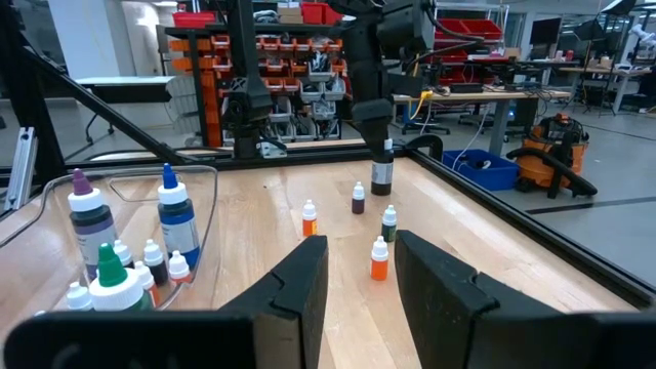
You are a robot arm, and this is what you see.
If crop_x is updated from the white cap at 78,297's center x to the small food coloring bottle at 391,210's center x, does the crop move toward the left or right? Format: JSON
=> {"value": "right"}
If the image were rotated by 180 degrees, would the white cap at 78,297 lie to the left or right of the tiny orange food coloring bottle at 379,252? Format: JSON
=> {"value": "right"}
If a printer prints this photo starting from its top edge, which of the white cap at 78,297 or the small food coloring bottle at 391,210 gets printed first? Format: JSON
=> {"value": "the small food coloring bottle"}
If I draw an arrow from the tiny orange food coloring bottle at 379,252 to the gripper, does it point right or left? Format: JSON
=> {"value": "left"}
